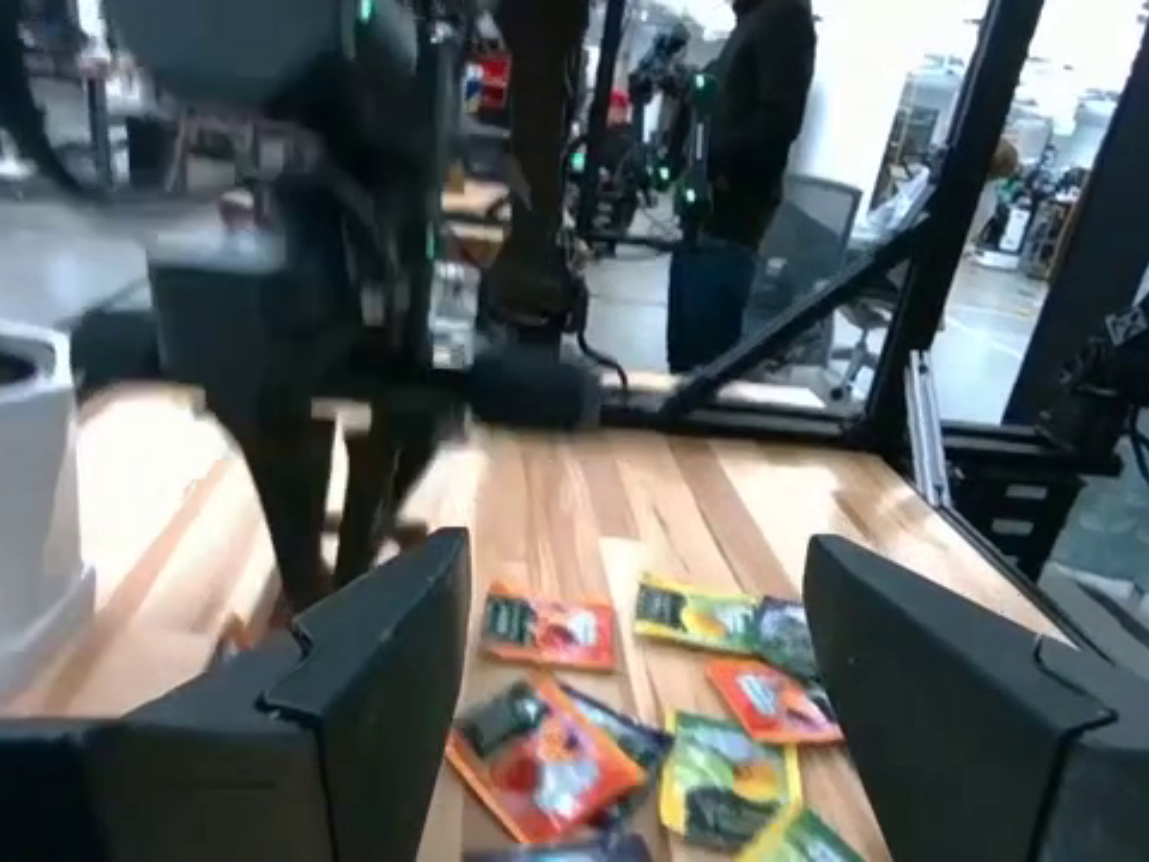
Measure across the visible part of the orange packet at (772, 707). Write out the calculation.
Actual size ≈ 7.3 cm
Edge pixels: (707, 671), (832, 741)
Apparent size = √((832 − 707)² + (741 − 671)²) = 143 px
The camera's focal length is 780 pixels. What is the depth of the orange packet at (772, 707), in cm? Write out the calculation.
Distance from the camera = focal length × actual size / apparent size = 780 × 7.3 / 143 = 39.8 cm
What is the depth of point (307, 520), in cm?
28.8
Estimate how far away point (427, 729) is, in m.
0.085
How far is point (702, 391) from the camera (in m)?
0.748
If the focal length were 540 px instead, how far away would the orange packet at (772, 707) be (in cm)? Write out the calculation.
Distance from the camera = focal length × actual size / apparent size = 540 × 7.3 / 143 = 27.6 cm
